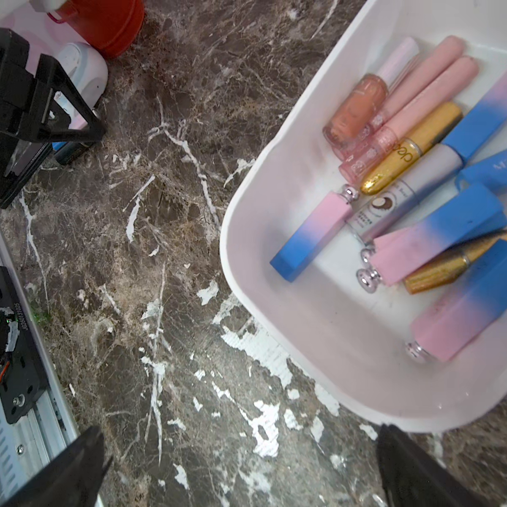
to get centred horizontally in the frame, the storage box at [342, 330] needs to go left.
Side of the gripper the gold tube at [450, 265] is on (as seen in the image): right
